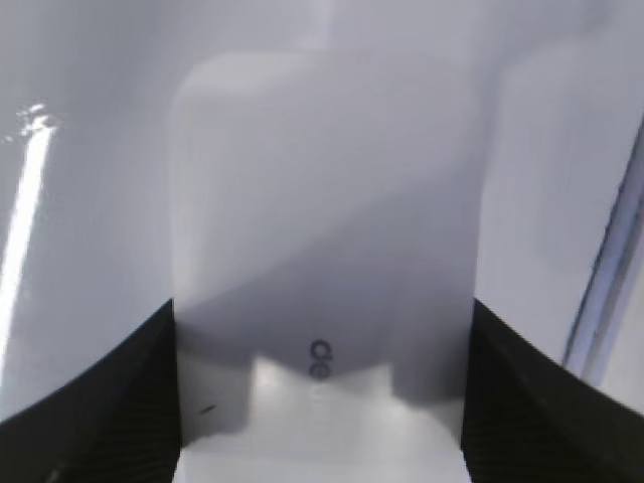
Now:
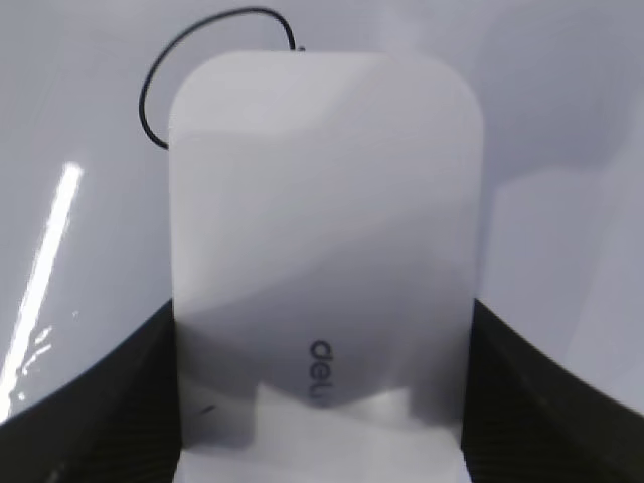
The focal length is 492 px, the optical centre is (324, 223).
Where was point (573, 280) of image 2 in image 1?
[450, 18]
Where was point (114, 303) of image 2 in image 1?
[70, 67]
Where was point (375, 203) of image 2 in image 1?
out of view
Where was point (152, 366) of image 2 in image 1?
on the gripper
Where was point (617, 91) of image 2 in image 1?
out of view
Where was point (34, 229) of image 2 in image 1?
out of view
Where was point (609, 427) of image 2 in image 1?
on the gripper
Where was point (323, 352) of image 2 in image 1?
moved
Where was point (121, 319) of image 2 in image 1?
[78, 81]
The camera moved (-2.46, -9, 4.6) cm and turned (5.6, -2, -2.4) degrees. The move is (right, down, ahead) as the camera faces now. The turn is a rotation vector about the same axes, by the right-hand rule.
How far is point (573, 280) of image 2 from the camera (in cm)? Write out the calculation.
Match in image 1: (450, 18)
Lens distortion: small
Without the rotation = (450, 18) rotated by (-5.6, 2, 2.4) degrees = (471, 76)
Disparity in y = 76 - 280 = -204 px
Pixels from centre = 76 - 223 = -147 px
Depth = (focal length * move down - pixels from centre * move ahead) / disparity = (492 * (-9) - (-147) * 4.6) / (-204) = (-4428 - (-676.2)) / (-204) = -3751.8 / (-204) = 18.4 cm
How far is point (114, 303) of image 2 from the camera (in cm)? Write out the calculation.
Match in image 1: (70, 67)
Lens distortion: small
Without the rotation = (70, 67) rotated by (-5.6, 2, 2.4) degrees = (103, 111)
Disparity in y = 111 - 303 = -192 px
Pixels from centre = 111 - 223 = -112 px
Depth = (focal length * move down - pixels from centre * move ahead) / disparity = (492 * (-9) - (-112) * 4.6) / (-192) = (-4428 - (-515.2)) / (-192) = -3912.8 / (-192) = 20.4 cm
